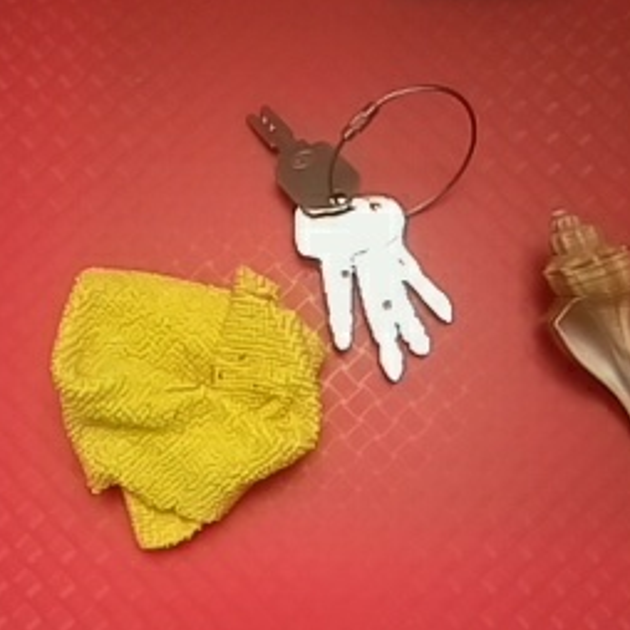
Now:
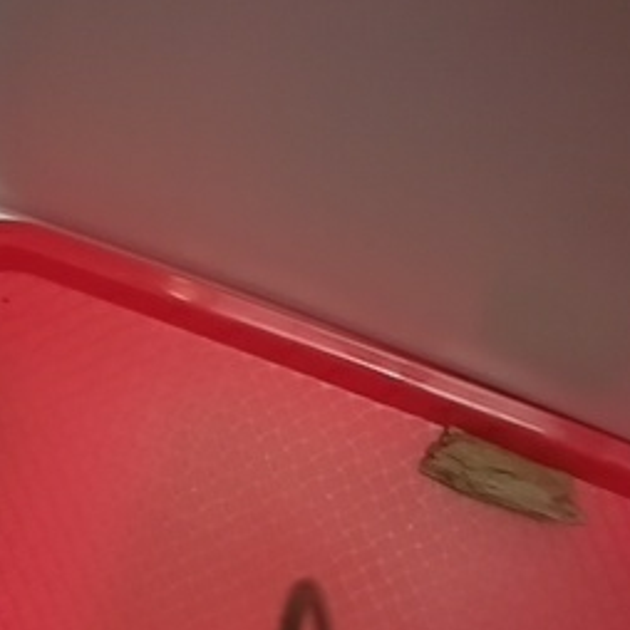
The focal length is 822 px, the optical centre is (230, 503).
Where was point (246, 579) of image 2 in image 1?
[239, 147]
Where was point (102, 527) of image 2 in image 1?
[58, 151]
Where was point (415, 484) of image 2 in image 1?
out of view
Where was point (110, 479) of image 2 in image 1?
[50, 100]
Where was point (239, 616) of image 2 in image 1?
[245, 189]
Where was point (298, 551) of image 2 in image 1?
[285, 99]
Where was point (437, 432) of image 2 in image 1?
out of view
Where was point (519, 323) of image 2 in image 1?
out of view
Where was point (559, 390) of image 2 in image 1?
out of view
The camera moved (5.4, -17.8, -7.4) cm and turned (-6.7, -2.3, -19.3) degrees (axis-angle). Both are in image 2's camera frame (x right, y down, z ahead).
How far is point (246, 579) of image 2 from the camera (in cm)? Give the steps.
In image 1: (239, 147)
Lens distortion: small
Corrected for the turn = (239, 147) rotated by (6.7, 2.3, 19.3) degrees = (414, 57)
Parallax in y = 57 - 579 = -522 px
Pixels from centre = 57 - 503 = -446 px
Depth = (focal length * move down - pixels from centre * move ahead) / parallax = (822 * (-17.8) - (-446) * (-7.4)) / (-522) = (-14631.6 - 3300.4) / (-522) = -17932 / (-522) = 34.4 cm
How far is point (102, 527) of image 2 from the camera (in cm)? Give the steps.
In image 1: (58, 151)
Lens distortion: small
Corrected for the turn = (58, 151) rotated by (6.7, 2.3, 19.3) degrees = (231, 0)
Parallax in y = 0 - 527 = -527 px
Pixels from centre = 0 - 503 = -503 px
Depth = (focal length * move down - pixels from centre * move ahead) / parallax = (822 * (-17.8) - (-503) * (-7.4)) / (-527) = (-14631.6 - 3722.2) / (-527) = -18353.8 / (-527) = 34.8 cm
